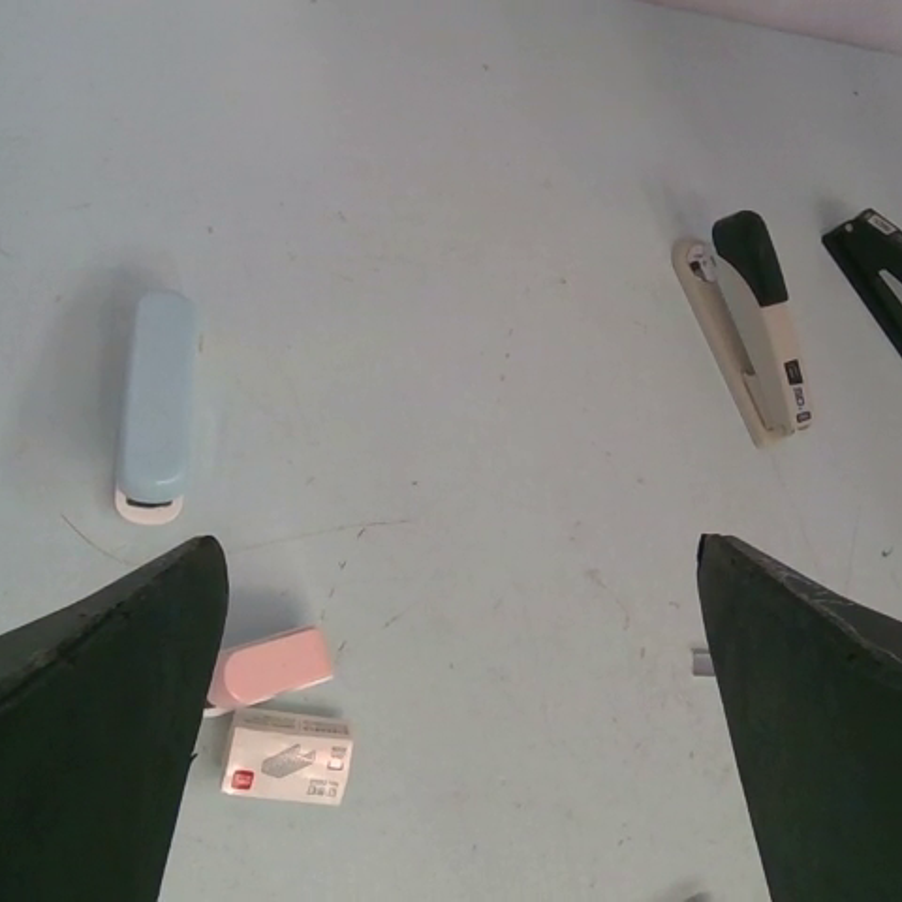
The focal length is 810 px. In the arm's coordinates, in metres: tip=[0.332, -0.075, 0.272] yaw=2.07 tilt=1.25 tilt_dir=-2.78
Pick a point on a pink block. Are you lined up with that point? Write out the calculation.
Pink block: pixel (271, 669)
Where the gripper would land if lowered vertically: (275, 658)
Offset right in the picture ≈ -0.002 m
Offset up in the picture ≈ -0.005 m
Picture right, in the arm's axes = (cos(yaw), sin(yaw)) = (cos(2.07), sin(2.07)) = (-0.479, 0.878)
Picture up, in the arm's axes = (-sin(yaw), cos(yaw)) = (-0.878, -0.479)
Move = offset right × picture right + offset up × picture up = -0.002 × (-0.479, 0.878) + (-0.005) × (-0.878, -0.479) = (0.005, 0.001) m
New position = tip + move = (0.332, -0.075) + (0.005, 0.001) = (0.337, -0.074) m
Length of the move = √(0.005² + 0.001²) = 0.005 m
Lined up (within 0.02 m)? 0.005 < 0.02, so yes
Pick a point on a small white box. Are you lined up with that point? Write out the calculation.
Small white box: pixel (292, 758)
Where the gripper would land if lowered vertically: (275, 658)
Offset right in the picture ≈ 0.013 m
Offset up in the picture ≈ -0.040 m
Picture right, in the arm's axes = (cos(yaw), sin(yaw)) = (cos(2.07), sin(2.07)) = (-0.479, 0.878)
Picture up, in the arm's axes = (-sin(yaw), cos(yaw)) = (-0.878, -0.479)
Move = offset right × picture right + offset up × picture up = 0.013 × (-0.479, 0.878) + (-0.040) × (-0.878, -0.479) = (0.029, 0.031) m
New position = tip + move = (0.332, -0.075) + (0.029, 0.031) = (0.361, -0.044) m
Length of the move = √(0.029² + 0.031²) = 0.042 m
Lined up (within 0.02 m)? 0.042 ≥ 0.02, so no
